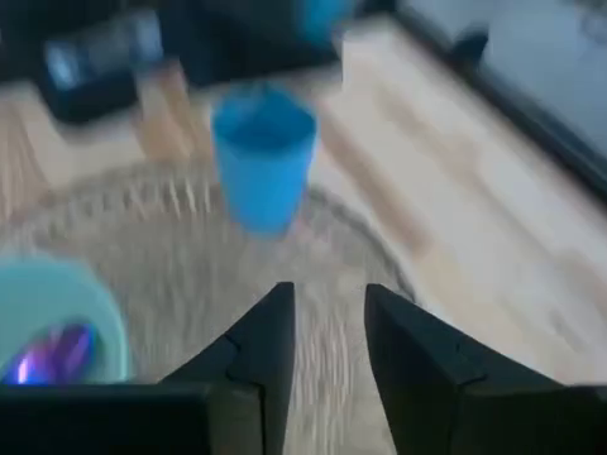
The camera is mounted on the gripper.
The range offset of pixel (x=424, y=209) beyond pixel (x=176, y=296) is 80mm.
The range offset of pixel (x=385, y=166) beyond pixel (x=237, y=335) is 351mm.
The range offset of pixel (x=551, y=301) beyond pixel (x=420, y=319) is 267mm.
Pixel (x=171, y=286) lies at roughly 320mm from the camera.
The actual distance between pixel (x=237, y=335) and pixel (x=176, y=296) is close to 260mm.
